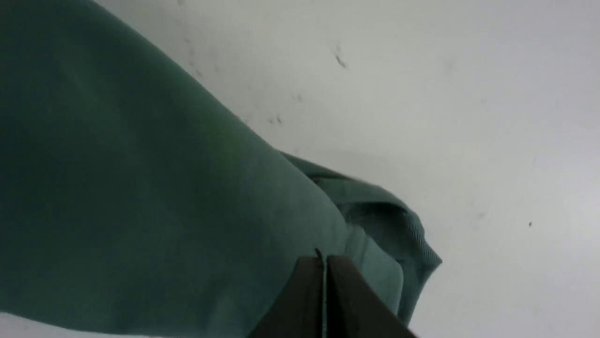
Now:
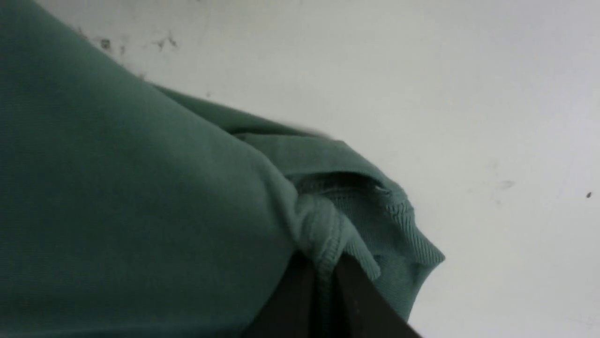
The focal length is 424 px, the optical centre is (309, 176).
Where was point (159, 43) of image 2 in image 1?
[270, 120]
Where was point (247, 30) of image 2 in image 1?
[325, 117]
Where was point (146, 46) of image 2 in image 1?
[262, 121]
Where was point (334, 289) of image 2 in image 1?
on the gripper
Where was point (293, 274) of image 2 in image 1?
on the gripper
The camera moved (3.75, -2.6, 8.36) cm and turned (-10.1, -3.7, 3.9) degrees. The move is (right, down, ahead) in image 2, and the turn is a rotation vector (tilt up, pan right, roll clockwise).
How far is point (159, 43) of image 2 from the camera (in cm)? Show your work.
Match in image 1: (270, 120)
Lens distortion: small
Corrected for the turn = (270, 120) rotated by (10.1, 3.7, -3.9) degrees = (290, 44)
Parallax in x = 290 - 159 = 131 px
Pixels from centre = 290 - 309 = -19 px
Depth = (focal length · move right - pixels from centre · move ahead) / parallax = (424 · 3.75 - (-19) · 8.36) / 131 = (1590 - (-158.84)) / 131 = 1748.84 / 131 = 13.3 cm
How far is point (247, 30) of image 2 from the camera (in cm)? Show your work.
Match in image 1: (325, 117)
Lens distortion: small
Corrected for the turn = (325, 117) rotated by (10.1, 3.7, -3.9) degrees = (347, 36)
Parallax in x = 347 - 247 = 100 px
Pixels from centre = 347 - 309 = 38 px
Depth = (focal length · move right - pixels from centre · move ahead) / parallax = (424 · 3.75 - 38 · 8.36) / 100 = (1590 - 317.68) / 100 = 1272.32 / 100 = 12.7 cm
